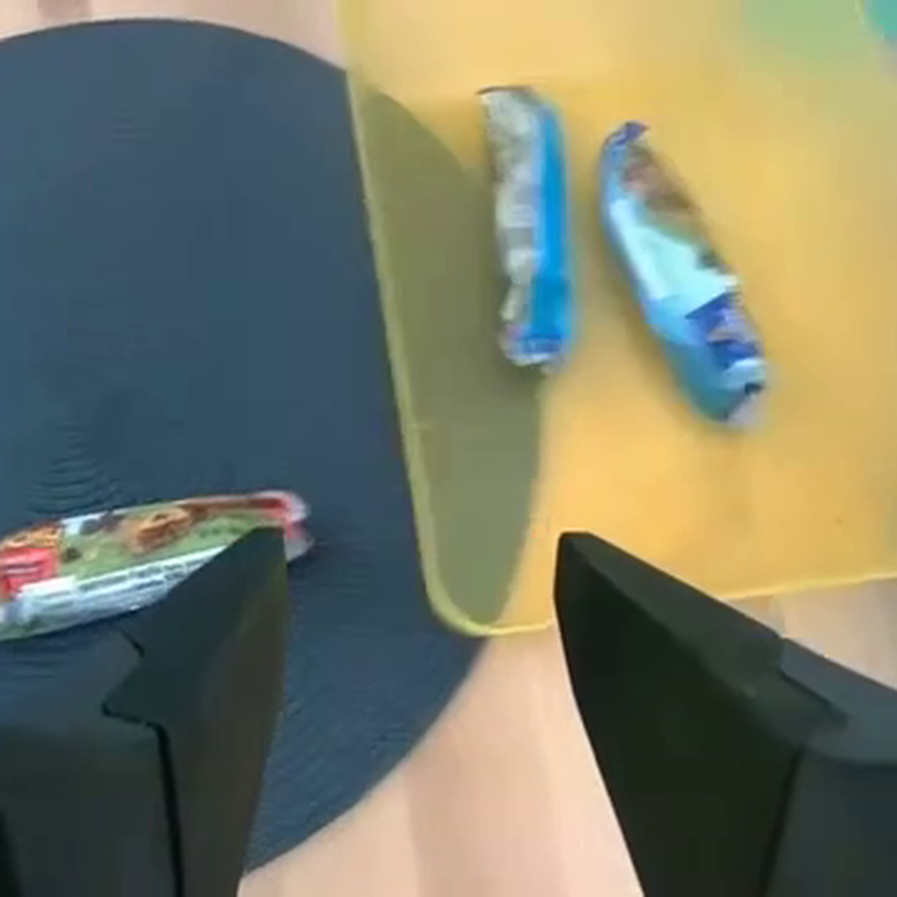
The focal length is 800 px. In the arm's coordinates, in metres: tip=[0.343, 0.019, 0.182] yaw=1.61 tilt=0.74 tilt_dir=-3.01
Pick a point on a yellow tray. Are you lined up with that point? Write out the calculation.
Yellow tray: pixel (890, 477)
Where the gripper would land if it went straight down: (423, 692)
Gap right in the image ~ 0.174 m
Gap up in the image ~ 0.075 m
Image right, in the arm's axes = (cos(yaw), sin(yaw)) = (cos(1.61), sin(1.61)) = (-0.039, 0.999)
Image up, in the arm's axes = (-sin(yaw), cos(yaw)) = (-0.999, -0.039)
Move = gap right * image right + gap up * image up = 0.174 * (-0.039, 0.999) + 0.075 * (-0.999, -0.039) = (-0.082, 0.171) m
Target = tip + move = (0.343, 0.019) + (-0.082, 0.171) = (0.261, 0.190) m
Length of the move = sqrt((-0.082)**2 + 0.171**2) = 0.190 m
Lined up (within 0.02 m)? 0.190 >= 0.02, so no
